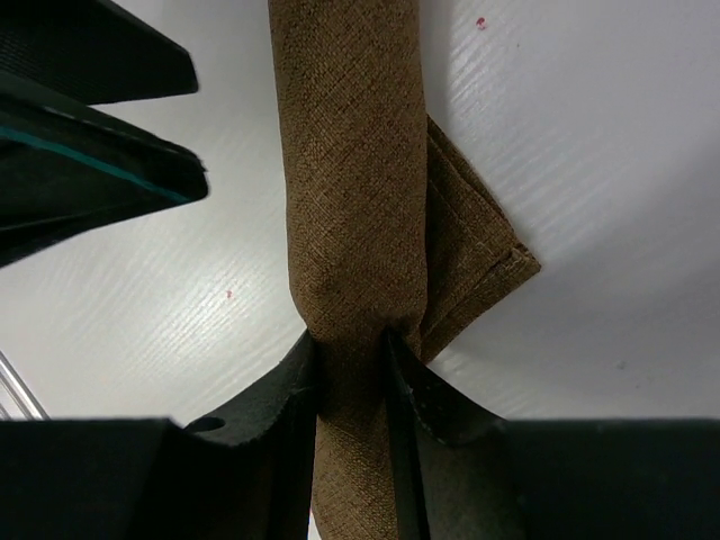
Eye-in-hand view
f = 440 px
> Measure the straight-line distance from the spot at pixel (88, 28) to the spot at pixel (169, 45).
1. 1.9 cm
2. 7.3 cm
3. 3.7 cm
1
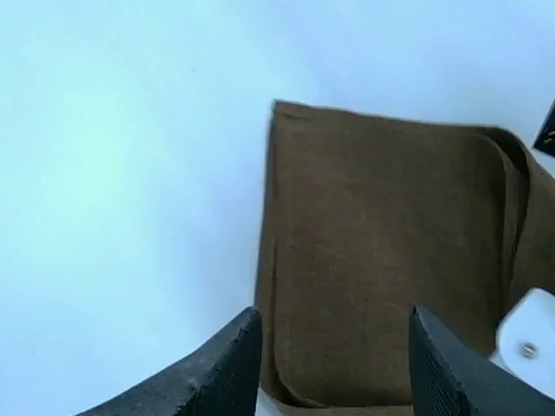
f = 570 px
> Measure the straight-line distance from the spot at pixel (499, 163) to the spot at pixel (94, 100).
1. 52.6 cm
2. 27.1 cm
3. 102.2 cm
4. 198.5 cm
2
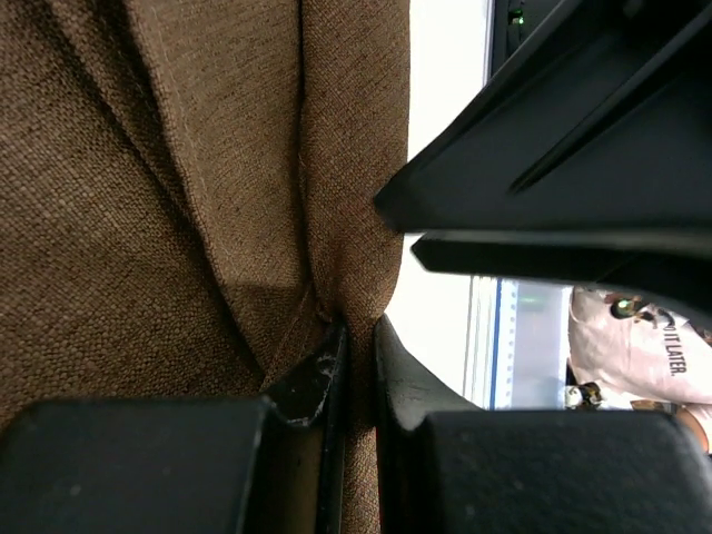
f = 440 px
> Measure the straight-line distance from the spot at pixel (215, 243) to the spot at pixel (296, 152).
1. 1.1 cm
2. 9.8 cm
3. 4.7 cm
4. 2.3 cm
3
